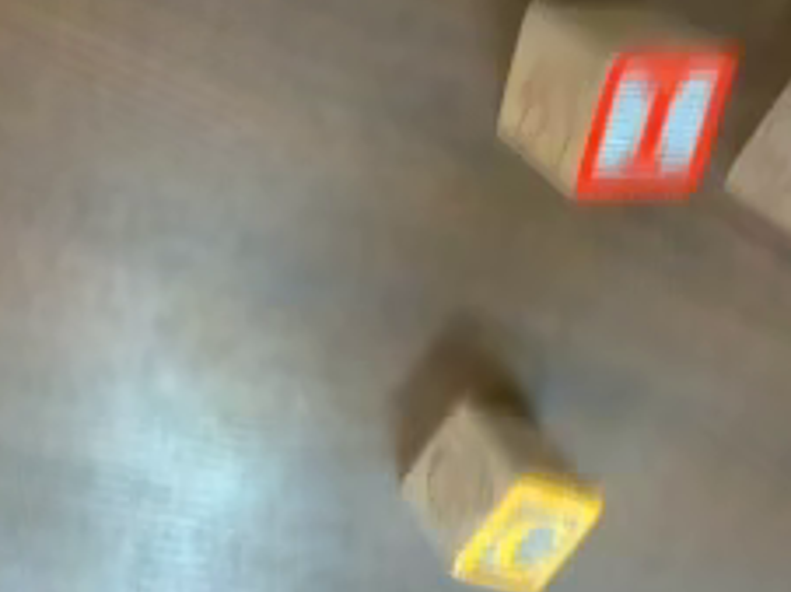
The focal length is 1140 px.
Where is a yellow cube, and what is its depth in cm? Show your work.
Pixel: (502, 499)
Edges: (432, 437), (560, 566)
Span in the image = sqrt((560 - 432)**2 + (566 - 437)**2) = 182 px
Real span ~ 4.2 cm
Depth = focal length * real span / span in the image = 1140 * 4.2 / 182 = 26.3 cm
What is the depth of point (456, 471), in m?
0.276
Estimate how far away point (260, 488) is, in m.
0.276
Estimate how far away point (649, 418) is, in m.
0.307
